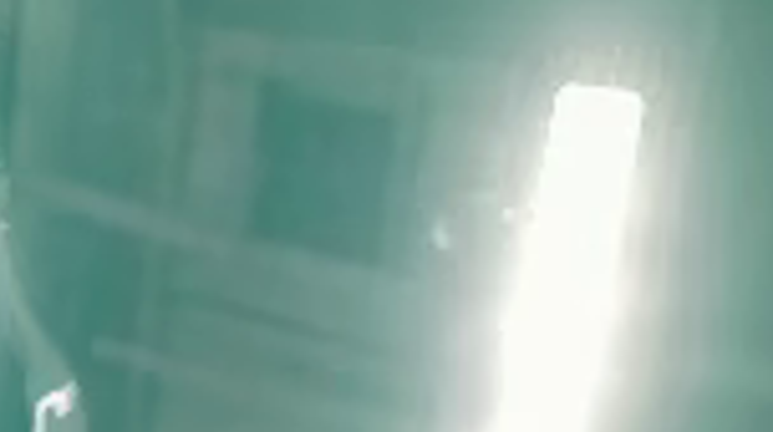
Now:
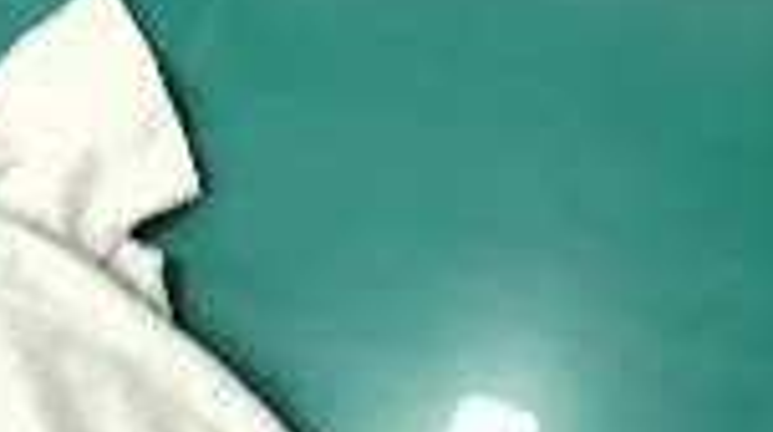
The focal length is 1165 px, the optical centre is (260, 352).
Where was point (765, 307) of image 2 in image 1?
out of view
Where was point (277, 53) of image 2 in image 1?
out of view
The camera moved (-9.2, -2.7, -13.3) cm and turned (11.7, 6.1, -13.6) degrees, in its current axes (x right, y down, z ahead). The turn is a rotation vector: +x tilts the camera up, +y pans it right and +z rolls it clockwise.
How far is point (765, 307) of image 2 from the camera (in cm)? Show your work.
In image 1: out of view, so can't triangulate
Depth ≈ 45.3 cm
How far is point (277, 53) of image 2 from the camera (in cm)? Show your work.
In image 1: out of view, so can't triangulate
Depth ≈ 58.1 cm
